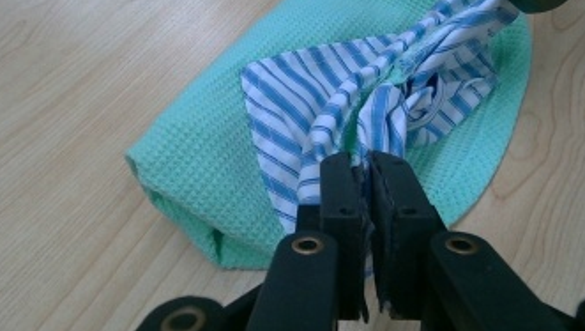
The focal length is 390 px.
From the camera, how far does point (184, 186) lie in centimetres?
12.0

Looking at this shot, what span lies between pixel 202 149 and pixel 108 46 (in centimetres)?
13.3

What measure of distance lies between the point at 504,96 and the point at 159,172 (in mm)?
141

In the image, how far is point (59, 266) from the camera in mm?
161

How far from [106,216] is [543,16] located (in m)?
0.224

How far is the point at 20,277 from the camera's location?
0.530ft

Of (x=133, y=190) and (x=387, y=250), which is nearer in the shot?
(x=387, y=250)

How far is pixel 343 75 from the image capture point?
16.3 cm

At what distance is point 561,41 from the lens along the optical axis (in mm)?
171

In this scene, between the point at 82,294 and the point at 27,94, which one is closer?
the point at 82,294

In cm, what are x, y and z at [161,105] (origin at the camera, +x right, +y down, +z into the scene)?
(-6.4, -2.9, 19.3)

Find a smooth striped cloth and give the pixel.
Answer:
(363,101)

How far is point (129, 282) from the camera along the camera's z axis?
0.500ft

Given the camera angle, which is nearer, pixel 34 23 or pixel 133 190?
pixel 133 190

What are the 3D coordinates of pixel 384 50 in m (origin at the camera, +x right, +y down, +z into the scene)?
(0.040, -0.050, 0.162)

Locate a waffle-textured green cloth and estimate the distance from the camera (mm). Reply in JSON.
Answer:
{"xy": [212, 170], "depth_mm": 123}

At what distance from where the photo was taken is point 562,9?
0.180m

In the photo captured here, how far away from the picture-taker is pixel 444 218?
139 millimetres

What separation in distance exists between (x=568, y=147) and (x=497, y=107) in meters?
0.032
